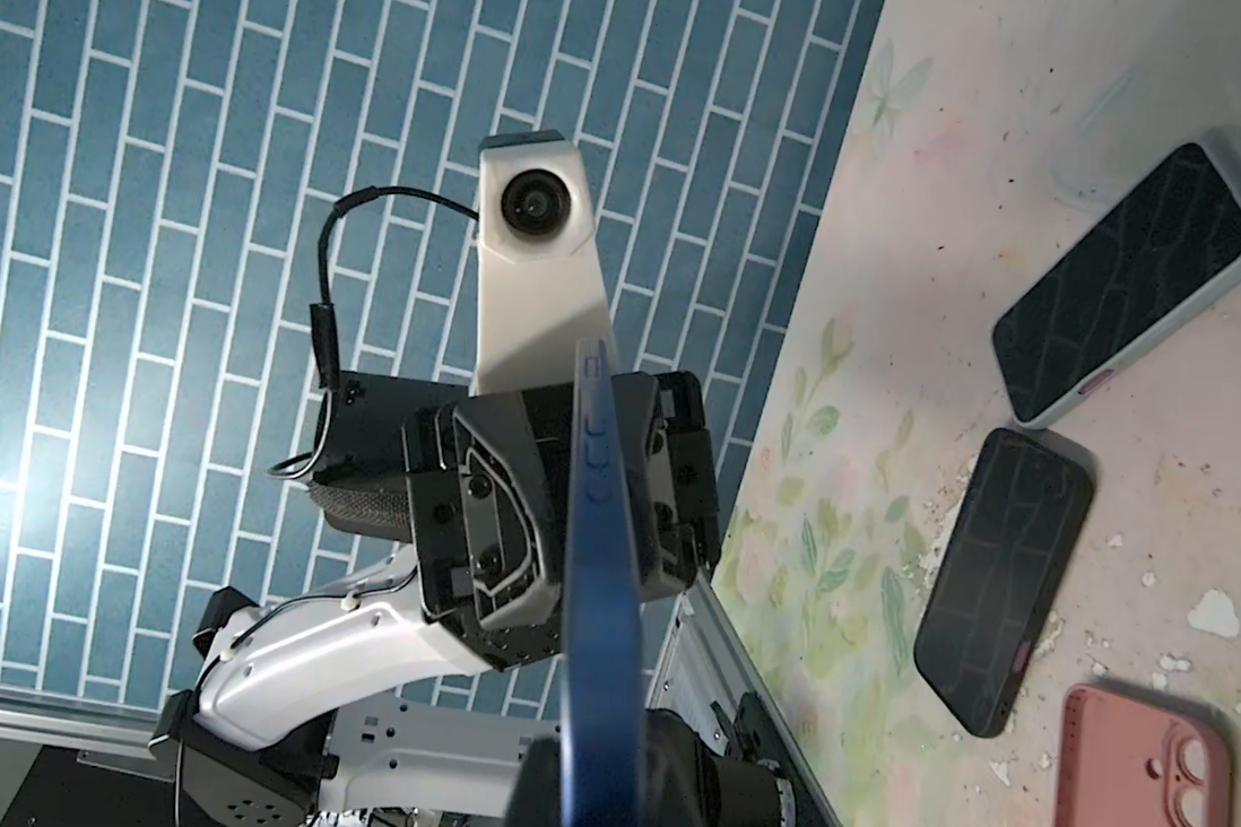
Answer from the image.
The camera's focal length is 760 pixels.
Move the small black phone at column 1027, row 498, not the camera: which way, horizontally, gets it centred in the image?
Left
Is the measured width of the small black phone above 4 centimeters? (Y/N)
Y
